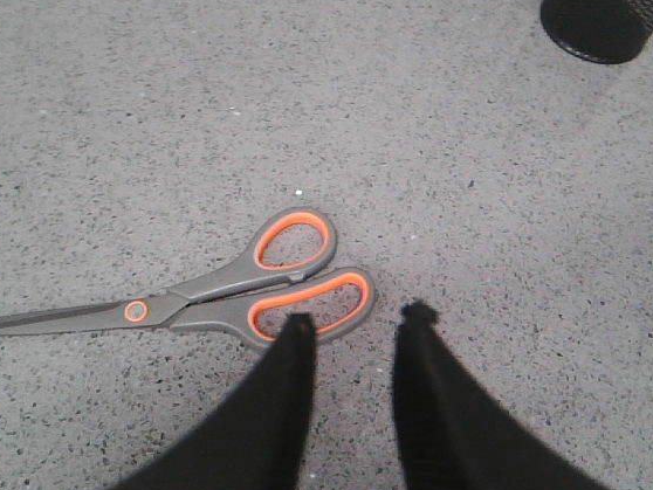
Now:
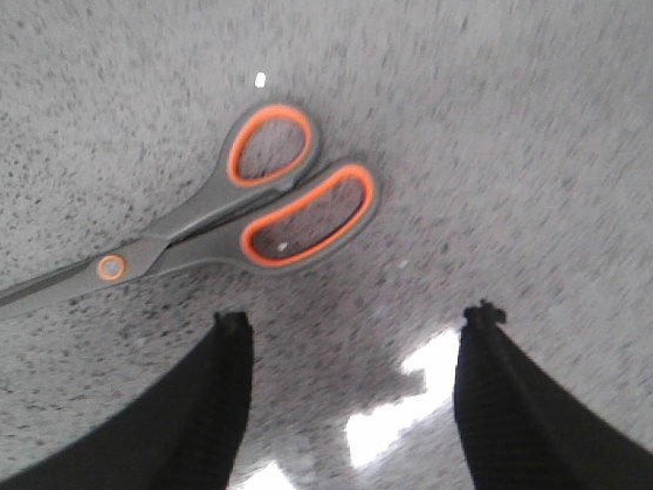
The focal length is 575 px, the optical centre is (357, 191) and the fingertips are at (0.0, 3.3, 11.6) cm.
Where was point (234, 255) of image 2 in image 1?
[239, 325]
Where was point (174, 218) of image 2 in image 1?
[200, 282]
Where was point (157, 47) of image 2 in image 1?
[226, 151]
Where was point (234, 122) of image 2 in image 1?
[269, 218]
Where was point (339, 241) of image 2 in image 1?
[330, 333]
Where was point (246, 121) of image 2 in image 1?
[279, 219]
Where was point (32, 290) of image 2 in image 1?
[65, 315]
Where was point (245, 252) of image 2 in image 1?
[249, 324]
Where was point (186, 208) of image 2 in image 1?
[211, 277]
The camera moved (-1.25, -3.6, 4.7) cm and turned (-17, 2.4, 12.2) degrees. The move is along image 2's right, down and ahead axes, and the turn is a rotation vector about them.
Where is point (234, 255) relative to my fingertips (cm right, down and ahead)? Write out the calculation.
Match in image 1: (239, 325)
Lens distortion: small
Without the rotation = (239, 325) rotated by (17, -2.4, -12.2) degrees = (230, 177)
Shift in y = 177 - 255 = -78 px
Pixels from centre = 177 - 191 = -14 px
Depth = (focal length * move down - pixels from centre * move ahead) / shift = (575 * (-3.6) - (-14) * 4.7) / (-78) = (-2070 - (-65.8)) / (-78) = -2004.2 / (-78) = 25.7 cm
Right of the camera = (x - centre x) * depth / focal length = (234 - 357) * 25.7 / 575 = -5.5 cm
Down from the camera = (y - centre y) * depth / focal length = (255 - 191) * 25.7 / 575 = 2.9 cm
Offset = (right, down, depth) - fingertips = (-5.5, 2.9, 25.7) - (0.0, 3.3, 11.6) = (-5.5, -0.4, 14.1) cm
Between the fingers? no
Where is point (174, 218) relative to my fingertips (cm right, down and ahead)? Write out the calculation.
Match in image 1: (200, 282)
Lens distortion: small
Without the rotation = (200, 282) rotated by (17, -2.4, -12.2) degrees = (180, 145)
Shift in y = 145 - 218 = -73 px
Pixels from centre = 145 - 191 = -46 px
Depth = (focal length * move down - pixels from centre * move ahead) / shift = (575 * (-3.6) - (-46) * 4.7) / (-73) = (-2070 - (-216.2)) / (-73) = -1853.8 / (-73) = 25.4 cm
Right of the camera = (x - centre x) * depth / focal length = (174 - 357) * 25.4 / 575 = -8.1 cm
Down from the camera = (y - centre y) * depth / focal length = (218 - 191) * 25.4 / 575 = 1.2 cm
Offset = (right, down, depth) - fingertips = (-8.1, 1.2, 25.4) - (0.0, 3.3, 11.6) = (-8.1, -2.1, 13.8) cm
Between the fingers? no
